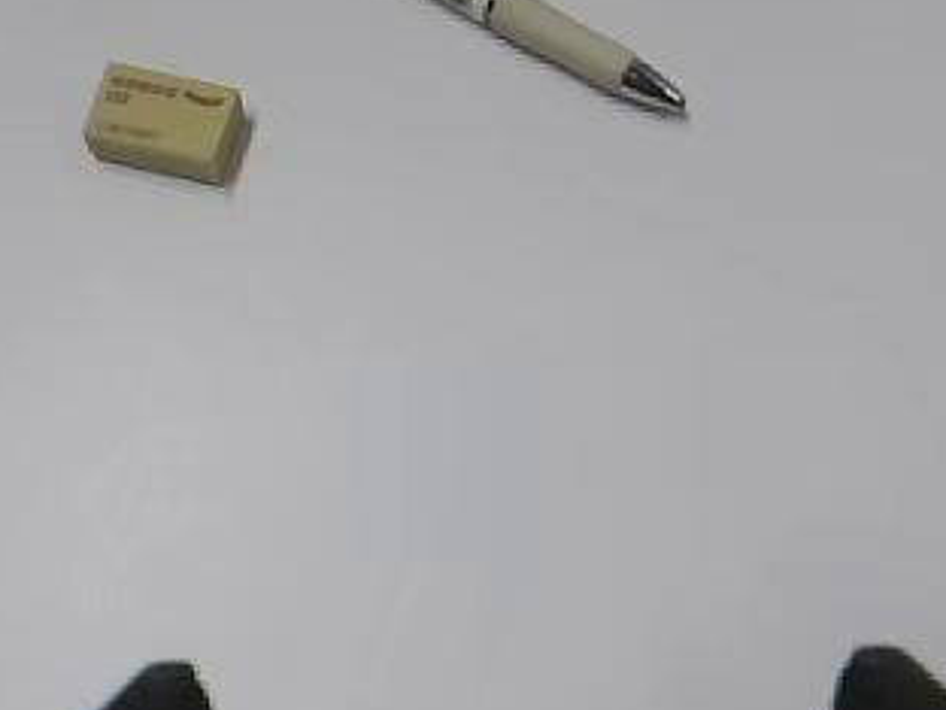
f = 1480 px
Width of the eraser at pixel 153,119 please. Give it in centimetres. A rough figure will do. Best guess: 2cm.
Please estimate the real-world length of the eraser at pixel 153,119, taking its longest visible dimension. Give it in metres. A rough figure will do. Around 0.03m, longest side.
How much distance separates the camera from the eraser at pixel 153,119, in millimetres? That's 349mm.
